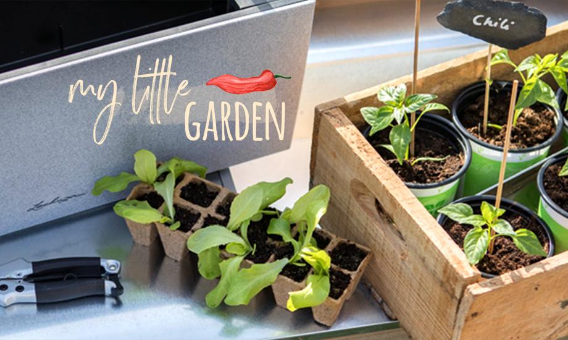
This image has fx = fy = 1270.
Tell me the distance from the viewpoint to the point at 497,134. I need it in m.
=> Approx. 1.34 m.
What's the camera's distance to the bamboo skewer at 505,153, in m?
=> Approx. 1.19 m.
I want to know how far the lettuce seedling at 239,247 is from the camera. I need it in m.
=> Approx. 1.25 m.
